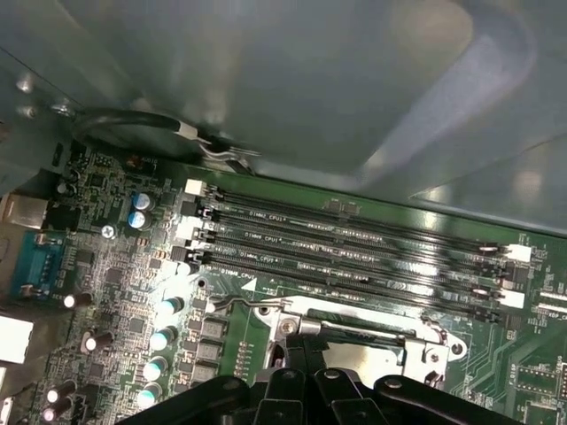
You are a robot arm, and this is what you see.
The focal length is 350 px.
camera proximity pixel (340, 158) vs pixel (361, 267) = Pixel (340, 158)
pixel (244, 277) range from camera = 0.171 m
farther one between pixel (494, 182) and pixel (425, 99) = Pixel (494, 182)
3D distance between pixel (219, 344) and pixel (340, 158) = 0.101 m
distance from camera to pixel (219, 344) = 0.164 m
pixel (338, 310) depth from viewpoint = 0.168 m
